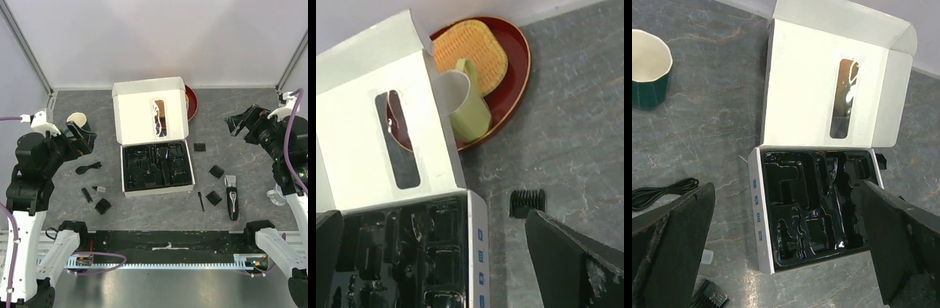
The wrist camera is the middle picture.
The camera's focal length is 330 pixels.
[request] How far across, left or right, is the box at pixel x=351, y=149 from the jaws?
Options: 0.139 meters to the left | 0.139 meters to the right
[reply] 0.139 meters to the left
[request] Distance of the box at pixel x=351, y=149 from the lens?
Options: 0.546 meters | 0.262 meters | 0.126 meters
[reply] 0.546 meters
